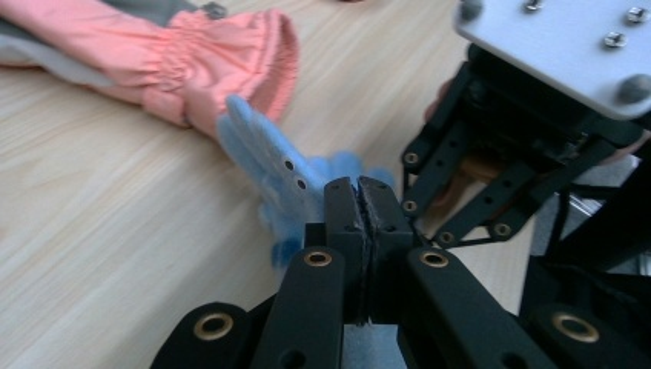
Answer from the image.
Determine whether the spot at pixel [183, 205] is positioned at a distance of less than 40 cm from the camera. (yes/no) Yes.
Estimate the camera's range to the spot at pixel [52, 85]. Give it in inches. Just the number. 7.4
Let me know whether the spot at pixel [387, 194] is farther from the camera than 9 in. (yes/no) No.
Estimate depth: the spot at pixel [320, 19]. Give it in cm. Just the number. 30.0
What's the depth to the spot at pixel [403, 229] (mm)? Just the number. 80
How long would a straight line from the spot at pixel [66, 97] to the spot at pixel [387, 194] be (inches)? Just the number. 7.7
